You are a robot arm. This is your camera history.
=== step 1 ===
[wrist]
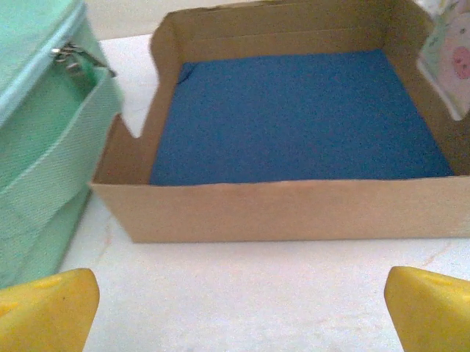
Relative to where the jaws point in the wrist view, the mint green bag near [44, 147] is 18 mm up.
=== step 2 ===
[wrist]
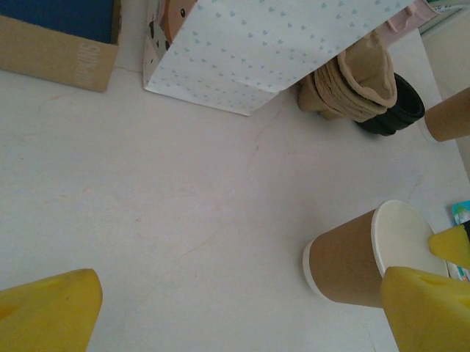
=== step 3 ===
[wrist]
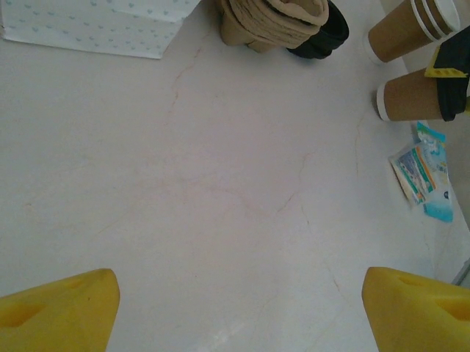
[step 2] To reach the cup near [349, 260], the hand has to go right.
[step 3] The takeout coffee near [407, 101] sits 437 mm from the gripper's fingertips.
